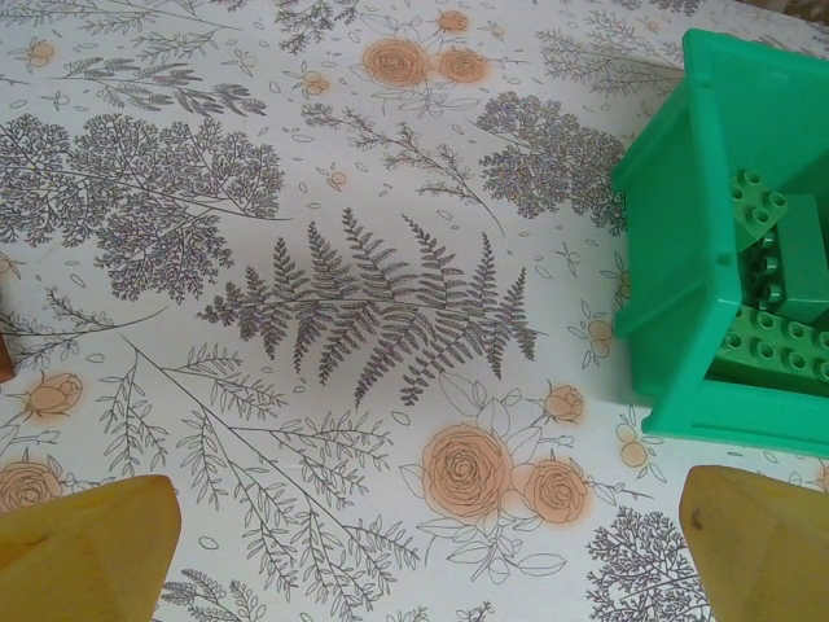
Suppose a camera move to centre the green brick seen at [786, 271] is too large. Which side of centre will the green brick seen at [786, 271] end up on, left or right?
a) left b) right
Answer:
a) left
If a wipe transition reveals the image starting from the left edge, is the gripper revealed before or after the green lego seen at [760, 207]?
a) after b) before
Answer:
b) before
